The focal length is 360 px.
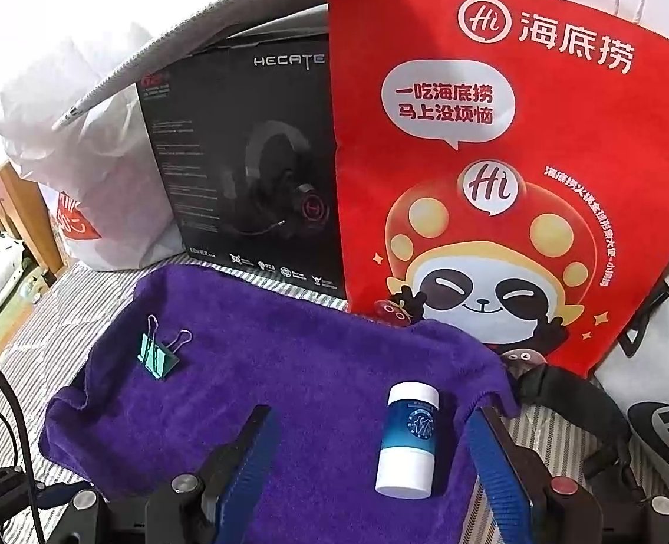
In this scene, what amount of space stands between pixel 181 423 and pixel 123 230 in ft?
0.753

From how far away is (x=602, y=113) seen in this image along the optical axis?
136 mm

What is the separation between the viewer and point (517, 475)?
2.64 inches

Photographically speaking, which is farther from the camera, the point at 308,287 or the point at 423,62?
the point at 308,287

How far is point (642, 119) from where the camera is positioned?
12.3 cm

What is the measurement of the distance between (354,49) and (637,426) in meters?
0.327

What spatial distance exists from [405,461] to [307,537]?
0.085 m

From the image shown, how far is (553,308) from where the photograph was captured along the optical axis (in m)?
0.218

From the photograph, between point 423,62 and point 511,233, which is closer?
point 423,62

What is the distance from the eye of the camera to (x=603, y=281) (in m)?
0.186

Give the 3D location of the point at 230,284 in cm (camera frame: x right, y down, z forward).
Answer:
(-9.6, 0.9, 32.4)

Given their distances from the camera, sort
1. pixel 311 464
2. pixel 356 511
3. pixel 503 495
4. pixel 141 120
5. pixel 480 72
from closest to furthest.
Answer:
1. pixel 503 495
2. pixel 480 72
3. pixel 356 511
4. pixel 311 464
5. pixel 141 120

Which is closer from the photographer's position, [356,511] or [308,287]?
[356,511]

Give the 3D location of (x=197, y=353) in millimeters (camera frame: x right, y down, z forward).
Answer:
(-126, 70, 308)

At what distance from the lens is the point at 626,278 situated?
0.176 metres

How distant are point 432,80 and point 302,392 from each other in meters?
0.235

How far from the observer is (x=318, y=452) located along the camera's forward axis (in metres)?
0.234

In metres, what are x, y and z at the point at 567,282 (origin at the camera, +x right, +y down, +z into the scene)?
(0.151, 0.003, 0.201)

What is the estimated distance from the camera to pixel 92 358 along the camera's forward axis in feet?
0.900

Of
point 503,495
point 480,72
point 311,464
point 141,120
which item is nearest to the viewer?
point 503,495

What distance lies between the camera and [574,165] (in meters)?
0.161

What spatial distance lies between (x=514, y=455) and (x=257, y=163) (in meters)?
0.270

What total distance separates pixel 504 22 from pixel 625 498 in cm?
29.6
